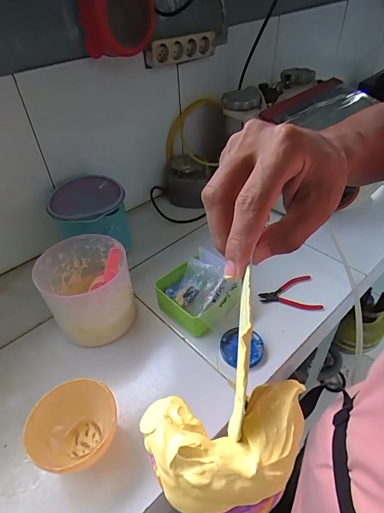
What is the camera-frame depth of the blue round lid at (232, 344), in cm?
62.0
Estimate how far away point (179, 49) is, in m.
0.790
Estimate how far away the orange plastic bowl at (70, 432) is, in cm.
48.0
